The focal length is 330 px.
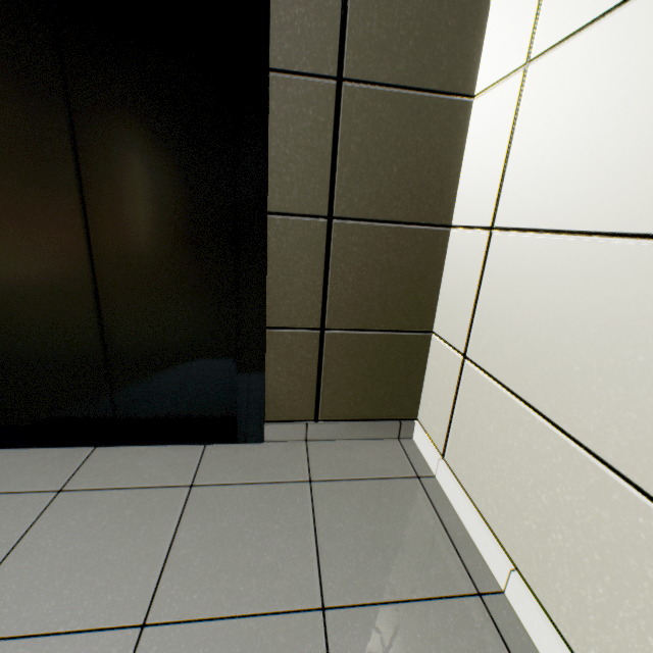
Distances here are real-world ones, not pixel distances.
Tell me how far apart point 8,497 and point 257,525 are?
0.97 meters

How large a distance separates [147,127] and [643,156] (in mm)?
1582

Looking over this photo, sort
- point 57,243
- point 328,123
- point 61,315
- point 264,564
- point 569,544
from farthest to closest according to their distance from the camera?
point 61,315
point 57,243
point 328,123
point 264,564
point 569,544

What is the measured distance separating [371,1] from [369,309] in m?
1.15

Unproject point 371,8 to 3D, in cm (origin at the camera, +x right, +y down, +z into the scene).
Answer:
(16, -115, 119)

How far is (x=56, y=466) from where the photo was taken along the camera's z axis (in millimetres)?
1421

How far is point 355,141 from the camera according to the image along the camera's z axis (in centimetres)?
131

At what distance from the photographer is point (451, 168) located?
139cm

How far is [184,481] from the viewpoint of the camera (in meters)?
1.39

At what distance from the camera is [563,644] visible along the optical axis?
0.84 meters

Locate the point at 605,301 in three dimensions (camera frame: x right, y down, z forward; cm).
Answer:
(65, -6, 76)

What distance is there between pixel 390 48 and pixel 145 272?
4.44 ft

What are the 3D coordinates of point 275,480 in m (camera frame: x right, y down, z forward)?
(-0.22, 0.67, 1.43)

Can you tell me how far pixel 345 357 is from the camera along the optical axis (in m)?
1.61

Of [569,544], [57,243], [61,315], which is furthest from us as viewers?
[61,315]

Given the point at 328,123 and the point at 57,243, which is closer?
the point at 328,123

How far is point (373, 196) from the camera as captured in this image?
139 centimetres

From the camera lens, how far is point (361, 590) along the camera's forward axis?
103cm

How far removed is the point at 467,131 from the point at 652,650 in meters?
1.62

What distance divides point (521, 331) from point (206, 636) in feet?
4.13

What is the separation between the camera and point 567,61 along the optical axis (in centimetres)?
88

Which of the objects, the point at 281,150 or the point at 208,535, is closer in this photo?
the point at 208,535

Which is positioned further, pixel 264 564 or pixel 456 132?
pixel 456 132
